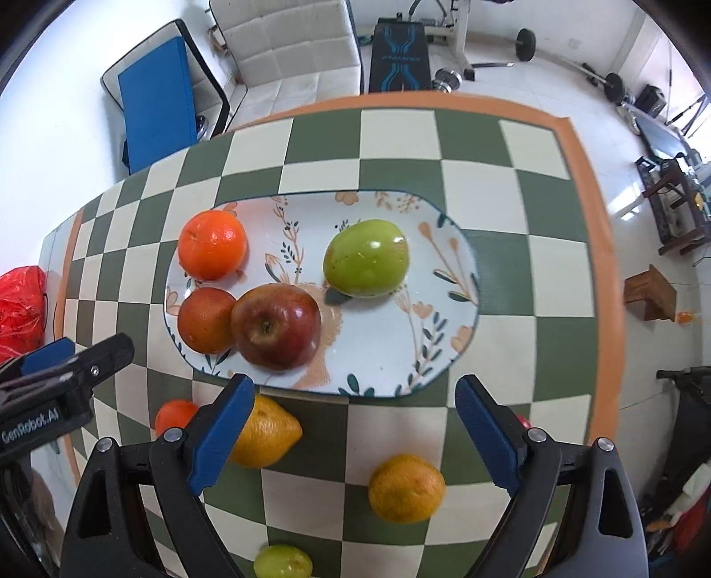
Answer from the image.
What's the depth to the floral plate at column 391, row 355?
Approx. 205 mm
What's the z-distance of the lemon at column 262, row 437 from the camera?
Approx. 171 mm
depth check: point column 171, row 274 beyond point column 173, row 414?
Yep
Range to the red apple at column 276, row 327?
Approx. 166 mm
Verify: point column 377, row 427 has smaller depth from the camera than the green apple at column 365, row 257.
Nope
Tell me the distance between the camera and point column 330, row 432.
Approx. 213 mm
what is distance of point column 244, row 245 to the camera
Approx. 216 mm
